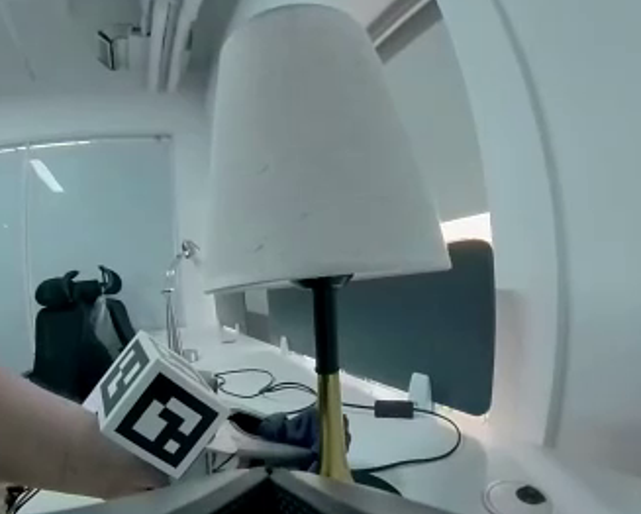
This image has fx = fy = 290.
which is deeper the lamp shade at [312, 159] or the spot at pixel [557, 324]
The spot at pixel [557, 324].

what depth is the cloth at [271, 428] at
24.3 cm.

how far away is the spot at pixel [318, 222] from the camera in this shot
13.2 cm.

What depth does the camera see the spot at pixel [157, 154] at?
220.9 cm.

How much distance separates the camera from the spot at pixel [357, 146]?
14.5 cm.

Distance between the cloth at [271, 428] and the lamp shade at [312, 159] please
23.3 cm.

